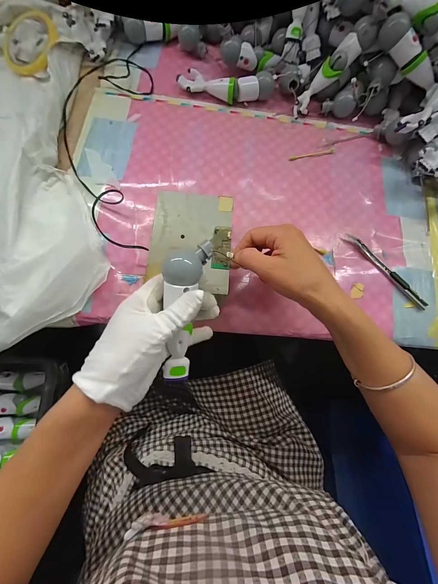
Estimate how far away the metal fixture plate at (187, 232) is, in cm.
29.9
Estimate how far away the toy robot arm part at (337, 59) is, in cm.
39.1
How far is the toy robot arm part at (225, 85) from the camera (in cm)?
41.1
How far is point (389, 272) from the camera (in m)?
0.351
